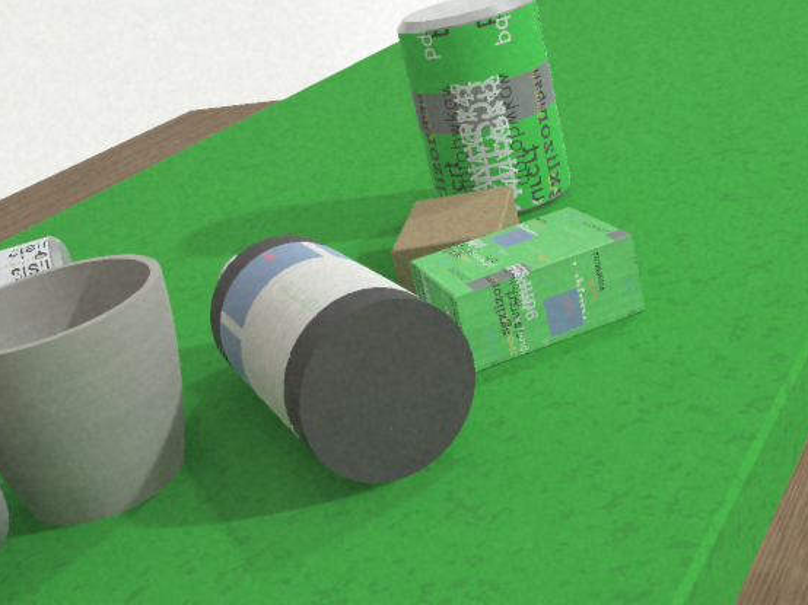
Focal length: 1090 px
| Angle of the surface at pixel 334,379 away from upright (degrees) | 0° |
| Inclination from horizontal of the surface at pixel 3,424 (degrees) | 82° |
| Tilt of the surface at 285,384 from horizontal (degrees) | 71° |
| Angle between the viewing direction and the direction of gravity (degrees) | 68° |
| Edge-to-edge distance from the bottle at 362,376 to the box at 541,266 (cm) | 2 centimetres |
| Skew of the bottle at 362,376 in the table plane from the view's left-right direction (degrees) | 64° |
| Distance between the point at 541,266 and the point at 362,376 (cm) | 10 centimetres |
